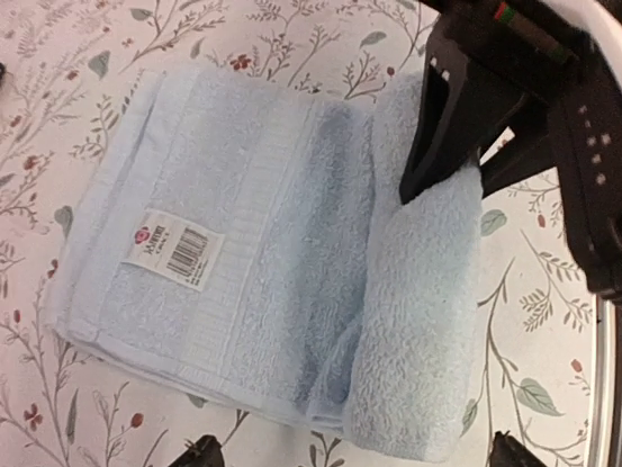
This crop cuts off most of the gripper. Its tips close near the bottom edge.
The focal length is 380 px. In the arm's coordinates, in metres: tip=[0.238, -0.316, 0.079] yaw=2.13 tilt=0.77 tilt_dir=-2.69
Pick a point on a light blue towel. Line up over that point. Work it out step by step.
Light blue towel: at (331, 320)
Where the gripper would land: (349, 441)
Gap right in the image ≈ -0.005 m
Gap up in the image ≈ 0.050 m
Image right, in the arm's axes = (cos(yaw), sin(yaw)) = (cos(2.13), sin(2.13)) = (-0.531, 0.848)
Image up, in the arm's axes = (-sin(yaw), cos(yaw)) = (-0.848, -0.531)
Move = gap right · image right + gap up · image up = -0.005 · (-0.531, 0.848) + 0.050 · (-0.848, -0.531) = (-0.040, -0.031) m
Goal = tip + move = (0.238, -0.316) + (-0.040, -0.031) = (0.198, -0.347) m
Length of the move = √((-0.040)² + (-0.031)²) = 0.051 m
Lined up before the move (within 0.02 m)? 0.051 ≥ 0.02, so no
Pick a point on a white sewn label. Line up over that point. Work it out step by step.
White sewn label: at (173, 248)
Where the gripper would land: (349, 441)
Gap right in the image ≈ -0.087 m
Gap up in the image ≈ 0.085 m
Image right, in the arm's axes = (cos(yaw), sin(yaw)) = (cos(2.13), sin(2.13)) = (-0.531, 0.848)
Image up, in the arm's axes = (-sin(yaw), cos(yaw)) = (-0.848, -0.531)
Move = gap right · image right + gap up · image up = -0.087 · (-0.531, 0.848) + 0.085 · (-0.848, -0.531) = (-0.026, -0.119) m
Goal = tip + move = (0.238, -0.316) + (-0.026, -0.119) = (0.212, -0.435) m
Length of the move = √((-0.026)² + (-0.119)²) = 0.122 m
Lined up before the move (within 0.02 m)? 0.122 ≥ 0.02, so no
